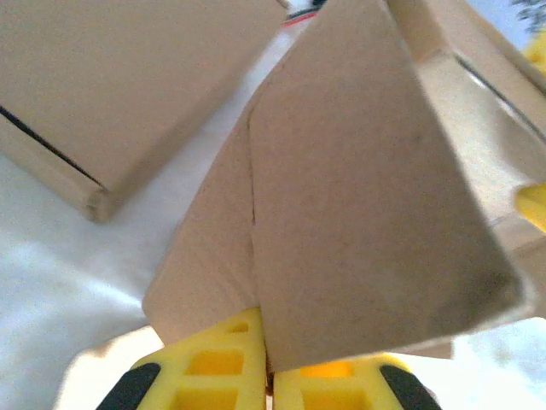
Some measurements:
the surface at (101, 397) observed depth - 0.146 meters
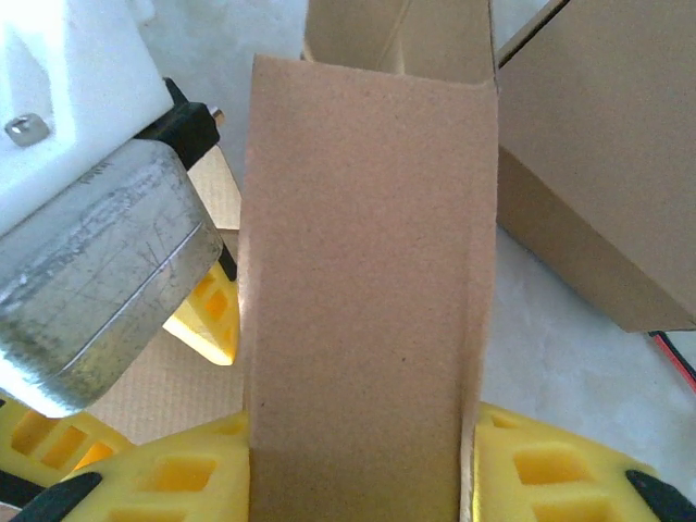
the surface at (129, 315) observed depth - 0.071 meters
